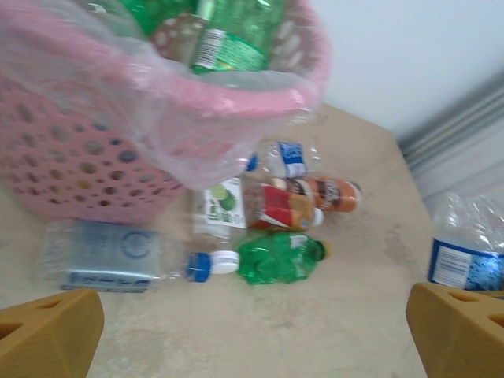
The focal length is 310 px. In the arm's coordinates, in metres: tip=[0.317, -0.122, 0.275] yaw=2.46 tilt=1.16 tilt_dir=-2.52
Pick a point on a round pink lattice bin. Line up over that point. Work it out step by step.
Round pink lattice bin: pixel (67, 165)
Going straight down, the gripper lands at: (98, 369)
Gap right in the image ≈ -0.074 m
Gap up in the image ≈ 0.107 m
Image right, in the arm's axes = (cos(yaw), sin(yaw)) = (cos(2.46), sin(2.46)) = (-0.777, 0.630)
Image up, in the arm's axes = (-sin(yaw), cos(yaw)) = (-0.630, -0.777)
Move = gap right · image right + gap up · image up = -0.074 · (-0.777, 0.630) + 0.107 · (-0.630, -0.777) = (-0.010, -0.130) m
Goal = tip + move = (0.317, -0.122) + (-0.010, -0.130) = (0.307, -0.252) m
Distance to move = √((-0.010)² + (-0.130)²) = 0.130 m
Lined up already (within 0.02 m)? 0.130 ≥ 0.02, so no
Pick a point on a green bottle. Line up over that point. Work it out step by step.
Green bottle: pixel (286, 257)
Going straight down, the gripper lands at: (98, 369)
Gap right in the image ≈ 0.189 m
Gap up in the image ≈ 0.134 m
Image right, in the arm's axes = (cos(yaw), sin(yaw)) = (cos(2.46), sin(2.46)) = (-0.777, 0.630)
Image up, in the arm's axes = (-sin(yaw), cos(yaw)) = (-0.630, -0.777)
Move = gap right · image right + gap up · image up = 0.189 · (-0.777, 0.630) + 0.134 · (-0.630, -0.777) = (-0.231, 0.015) m
Goal = tip + move = (0.317, -0.122) + (-0.231, 0.015) = (0.086, -0.107) m
Distance to move = √((-0.231)² + 0.015²) = 0.231 m
Lined up already (within 0.02 m)? 0.231 ≥ 0.02, so no
